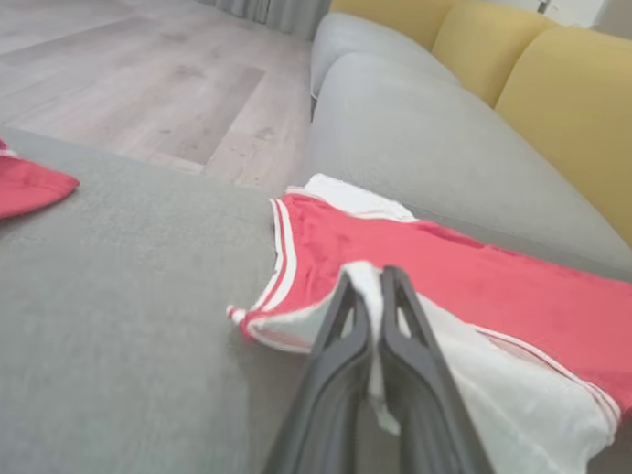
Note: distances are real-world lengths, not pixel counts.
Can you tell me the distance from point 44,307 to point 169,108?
1.39m

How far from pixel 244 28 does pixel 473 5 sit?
1.59m

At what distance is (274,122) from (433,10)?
147.5 centimetres

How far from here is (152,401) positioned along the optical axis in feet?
0.71

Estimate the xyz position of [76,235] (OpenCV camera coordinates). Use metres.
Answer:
(-0.151, -0.001, 0.302)

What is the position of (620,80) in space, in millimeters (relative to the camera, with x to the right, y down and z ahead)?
(703, -366, 950)

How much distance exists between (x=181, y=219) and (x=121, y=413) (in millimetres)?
171

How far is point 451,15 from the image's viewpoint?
243.0cm

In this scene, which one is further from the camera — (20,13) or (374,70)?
(20,13)

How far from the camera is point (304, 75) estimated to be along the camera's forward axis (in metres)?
2.45

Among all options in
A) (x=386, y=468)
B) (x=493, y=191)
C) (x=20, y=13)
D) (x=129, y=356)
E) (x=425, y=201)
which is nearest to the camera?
(x=386, y=468)

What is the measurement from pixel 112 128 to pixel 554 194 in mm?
1132

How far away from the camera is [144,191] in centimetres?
37.2

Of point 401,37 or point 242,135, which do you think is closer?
point 242,135

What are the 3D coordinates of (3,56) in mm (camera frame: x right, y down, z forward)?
(-968, -563, 1488)

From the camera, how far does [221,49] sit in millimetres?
2381

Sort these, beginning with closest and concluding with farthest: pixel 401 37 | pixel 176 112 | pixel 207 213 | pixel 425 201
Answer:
1. pixel 207 213
2. pixel 425 201
3. pixel 176 112
4. pixel 401 37

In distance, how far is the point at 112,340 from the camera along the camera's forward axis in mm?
238

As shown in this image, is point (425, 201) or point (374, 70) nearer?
point (425, 201)

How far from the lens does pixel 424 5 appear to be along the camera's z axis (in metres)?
2.54

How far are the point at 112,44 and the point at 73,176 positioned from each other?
183.8 cm

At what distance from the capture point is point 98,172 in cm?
38.2

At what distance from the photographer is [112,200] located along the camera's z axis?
348 mm
